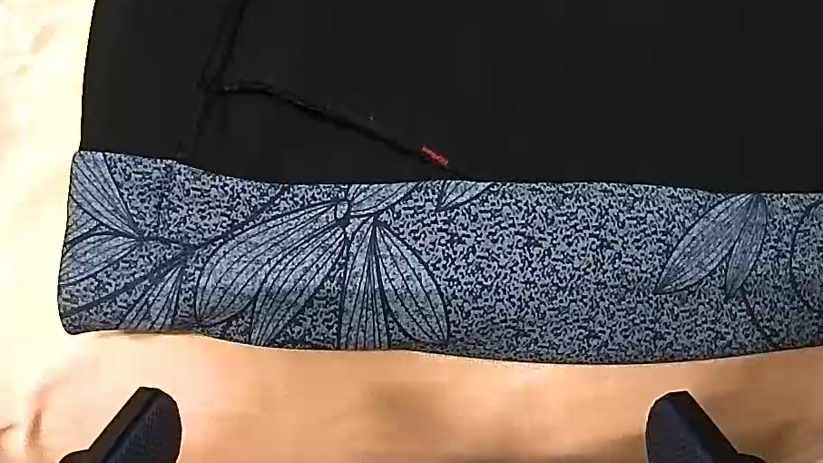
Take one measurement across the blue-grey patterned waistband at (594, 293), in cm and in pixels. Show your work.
True size ≈ 5.9 cm
Opposite edges: (591, 362), (600, 184)
Apparent size = √((600 - 591)² + (362 - 184)²) = 178 px
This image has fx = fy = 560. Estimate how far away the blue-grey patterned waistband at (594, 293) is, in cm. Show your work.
Distance from the camera = focal length × true size / apparent size = 560 × 5.9 / 178 = 18.6 cm
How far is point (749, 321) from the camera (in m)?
0.173
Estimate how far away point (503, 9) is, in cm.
18.8
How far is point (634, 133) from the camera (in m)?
0.180
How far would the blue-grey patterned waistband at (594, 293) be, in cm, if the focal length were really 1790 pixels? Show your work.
Distance from the camera = focal length × true size / apparent size = 1790 × 5.9 / 178 = 59.3 cm
